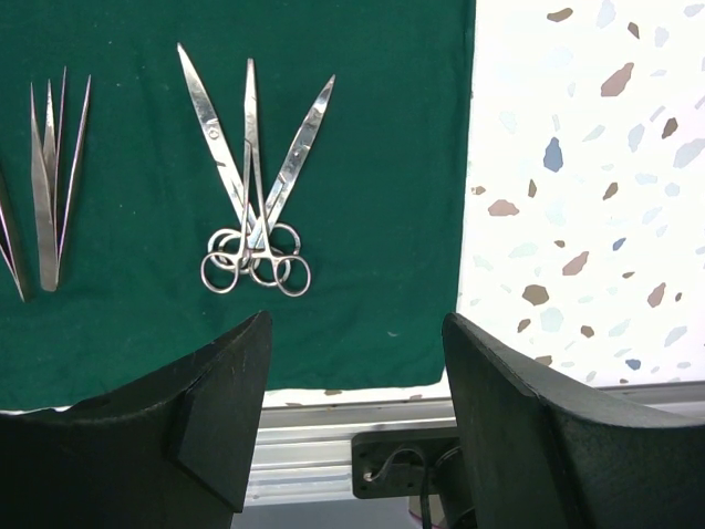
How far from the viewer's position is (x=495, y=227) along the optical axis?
0.943 ft

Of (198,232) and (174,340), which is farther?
(174,340)

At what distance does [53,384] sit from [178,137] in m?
0.209

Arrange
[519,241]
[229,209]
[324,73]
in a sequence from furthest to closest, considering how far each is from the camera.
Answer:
[519,241] > [229,209] > [324,73]

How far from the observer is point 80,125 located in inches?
9.64

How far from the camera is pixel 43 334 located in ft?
0.980

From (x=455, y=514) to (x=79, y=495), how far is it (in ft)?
1.042

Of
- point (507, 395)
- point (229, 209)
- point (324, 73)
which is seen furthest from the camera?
point (229, 209)

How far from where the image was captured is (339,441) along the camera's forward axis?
36.0 centimetres

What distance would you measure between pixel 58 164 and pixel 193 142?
7.9 cm

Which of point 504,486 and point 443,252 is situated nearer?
point 504,486

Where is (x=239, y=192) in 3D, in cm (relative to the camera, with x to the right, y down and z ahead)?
(-6.9, -4.4, 26.7)

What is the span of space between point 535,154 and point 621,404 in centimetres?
22.7

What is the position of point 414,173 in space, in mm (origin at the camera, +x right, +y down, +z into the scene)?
(38, -56, 269)

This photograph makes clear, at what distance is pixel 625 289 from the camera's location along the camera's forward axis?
0.313 meters

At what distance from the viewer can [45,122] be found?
24.5 cm

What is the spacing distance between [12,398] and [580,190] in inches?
16.75

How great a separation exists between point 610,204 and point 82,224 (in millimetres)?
339

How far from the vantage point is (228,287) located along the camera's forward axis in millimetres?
290

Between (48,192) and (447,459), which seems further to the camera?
(447,459)

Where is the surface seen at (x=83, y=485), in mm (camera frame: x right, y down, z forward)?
(-34, 28, 54)

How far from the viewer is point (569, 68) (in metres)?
0.248

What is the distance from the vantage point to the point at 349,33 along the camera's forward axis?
0.774 ft
